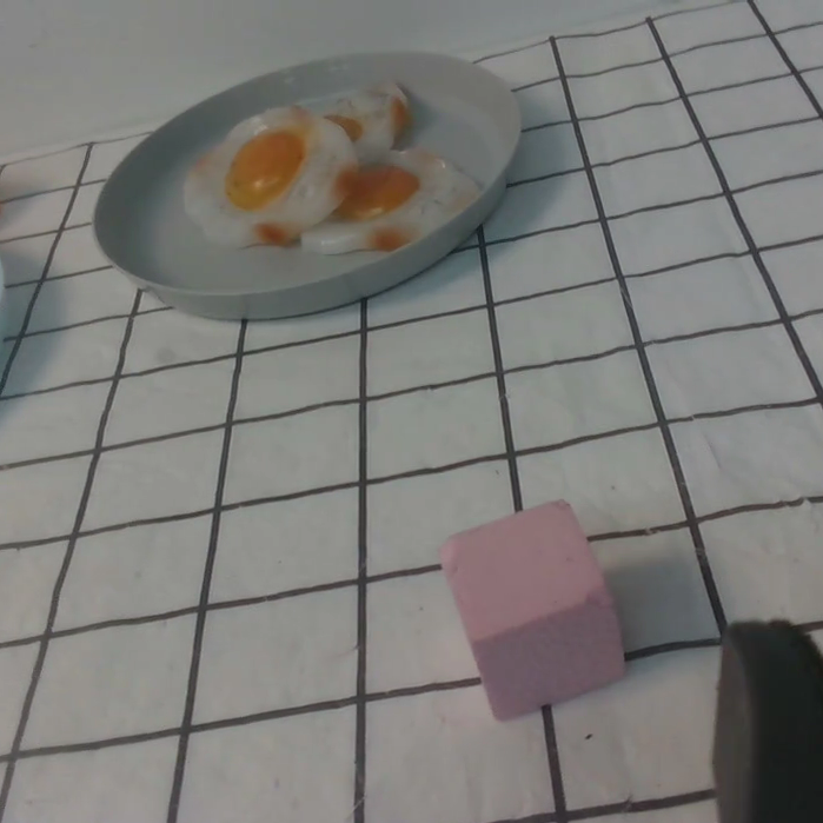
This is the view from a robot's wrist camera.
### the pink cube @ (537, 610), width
3.4 centimetres.

